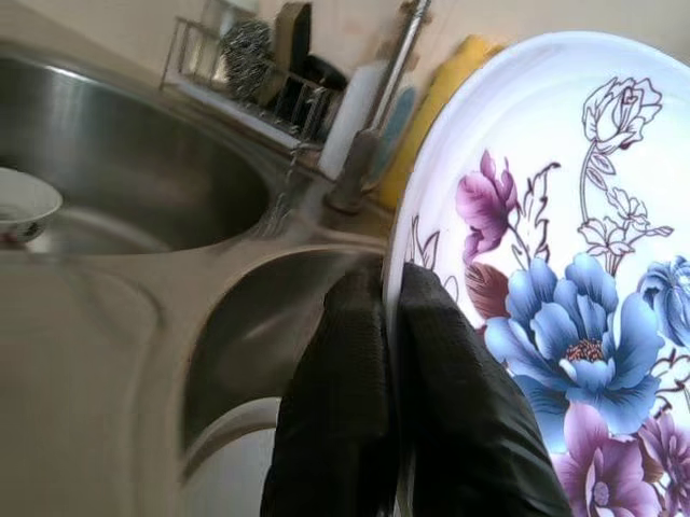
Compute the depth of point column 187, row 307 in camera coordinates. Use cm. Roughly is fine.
19 cm

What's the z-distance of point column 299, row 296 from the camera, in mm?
303 mm

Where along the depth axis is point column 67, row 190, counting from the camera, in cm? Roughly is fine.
48 cm

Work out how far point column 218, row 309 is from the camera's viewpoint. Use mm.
206 mm

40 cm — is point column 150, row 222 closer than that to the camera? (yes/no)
no

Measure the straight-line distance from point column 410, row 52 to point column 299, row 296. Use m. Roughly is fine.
0.22 m

